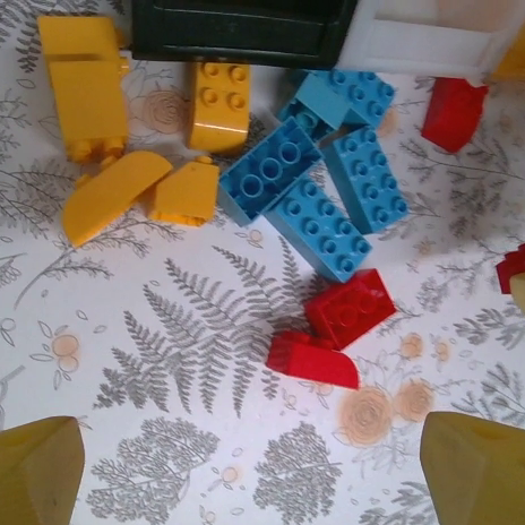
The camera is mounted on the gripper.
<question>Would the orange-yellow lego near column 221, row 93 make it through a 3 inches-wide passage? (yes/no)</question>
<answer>yes</answer>
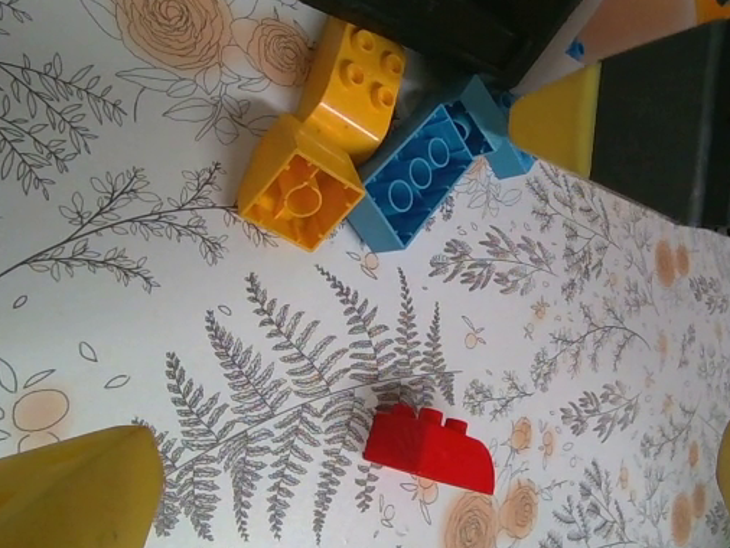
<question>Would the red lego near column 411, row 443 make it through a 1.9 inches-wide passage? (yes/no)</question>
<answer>yes</answer>
